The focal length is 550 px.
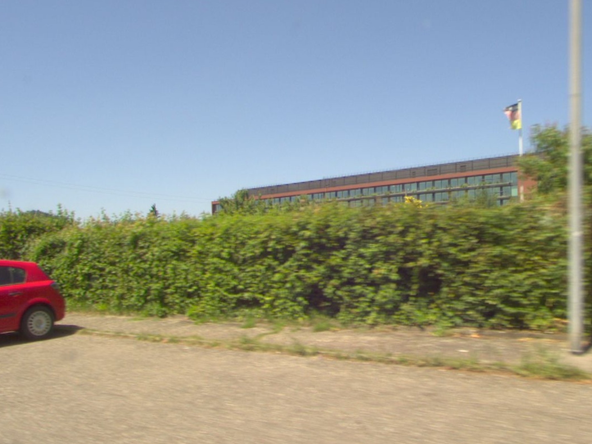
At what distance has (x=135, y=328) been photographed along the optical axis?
1055 centimetres

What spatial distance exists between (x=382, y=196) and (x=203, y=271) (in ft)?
13.1

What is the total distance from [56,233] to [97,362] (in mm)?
7876

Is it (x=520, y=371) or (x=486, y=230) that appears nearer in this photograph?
(x=520, y=371)

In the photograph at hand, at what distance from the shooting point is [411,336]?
319 inches

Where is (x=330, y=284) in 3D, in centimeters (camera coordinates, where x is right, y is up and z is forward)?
(60, -101, 930)

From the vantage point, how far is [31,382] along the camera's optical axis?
6.80 metres

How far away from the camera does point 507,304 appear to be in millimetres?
7711

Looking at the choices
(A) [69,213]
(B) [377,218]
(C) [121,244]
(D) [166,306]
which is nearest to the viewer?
(B) [377,218]

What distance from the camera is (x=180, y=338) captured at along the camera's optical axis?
922cm

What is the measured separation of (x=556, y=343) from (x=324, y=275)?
3.88 m

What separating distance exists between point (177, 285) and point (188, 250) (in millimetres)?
782

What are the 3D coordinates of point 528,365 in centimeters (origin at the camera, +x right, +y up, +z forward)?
(261, -154, 590)

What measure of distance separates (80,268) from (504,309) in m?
10.0

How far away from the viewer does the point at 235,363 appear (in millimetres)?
7361

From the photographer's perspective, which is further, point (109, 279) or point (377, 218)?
point (109, 279)

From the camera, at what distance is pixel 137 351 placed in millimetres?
8565

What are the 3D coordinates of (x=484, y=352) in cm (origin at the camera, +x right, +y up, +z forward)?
(240, -158, 673)

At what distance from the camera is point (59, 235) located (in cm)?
1442

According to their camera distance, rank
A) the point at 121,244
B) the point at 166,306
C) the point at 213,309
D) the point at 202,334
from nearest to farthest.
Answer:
the point at 202,334
the point at 213,309
the point at 166,306
the point at 121,244

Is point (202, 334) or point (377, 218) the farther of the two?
point (202, 334)

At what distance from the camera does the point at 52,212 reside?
15.8m

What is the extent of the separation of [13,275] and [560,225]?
9.08m
